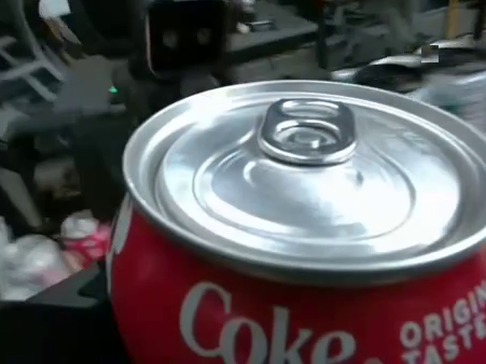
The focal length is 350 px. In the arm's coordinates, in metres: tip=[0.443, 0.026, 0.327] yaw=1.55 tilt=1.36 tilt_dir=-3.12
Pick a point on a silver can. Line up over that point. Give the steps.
Silver can: pixel (319, 181)
Where the gripper would land: (288, 229)
Offset right in the picture: about 0.009 m
Offset up in the picture: about -0.028 m, after correcting for the viewing angle (in raw pixels, the point is above the landing spot)
Picture right, in the arm's axes = (cos(yaw), sin(yaw)) = (cos(1.55), sin(1.55)) = (0.021, 1.000)
Picture up, in the arm's axes = (-sin(yaw), cos(yaw)) = (-1.000, 0.021)
Move = offset right * picture right + offset up * picture up = 0.009 * (0.021, 1.000) + (-0.028) * (-1.000, 0.021) = (0.028, 0.008) m
Goal = tip + move = (0.443, 0.026) + (0.028, 0.008) = (0.471, 0.034) m
Length of the move = sqrt(0.028^2 + 0.008^2) = 0.029 m
Lined up already (within 0.02 m)? 0.029 >= 0.02, so no
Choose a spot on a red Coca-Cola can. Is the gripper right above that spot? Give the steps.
Red Coca-Cola can: pixel (309, 249)
Where the gripper would land: (288, 229)
Offset right in the picture: about 0.005 m
Offset up in the picture: about -0.043 m
Picture right, in the arm's axes = (cos(yaw), sin(yaw)) = (cos(1.55), sin(1.55)) = (0.021, 1.000)
Picture up, in the arm's axes = (-sin(yaw), cos(yaw)) = (-1.000, 0.021)
Move = offset right * picture right + offset up * picture up = 0.005 * (0.021, 1.000) + (-0.043) * (-1.000, 0.021) = (0.043, 0.004) m
Goal = tip + move = (0.443, 0.026) + (0.043, 0.004) = (0.486, 0.030) m
Length of the move = sqrt(0.043^2 + 0.004^2) = 0.043 m
Lined up (within 0.02 m)? 0.043 >= 0.02, so no
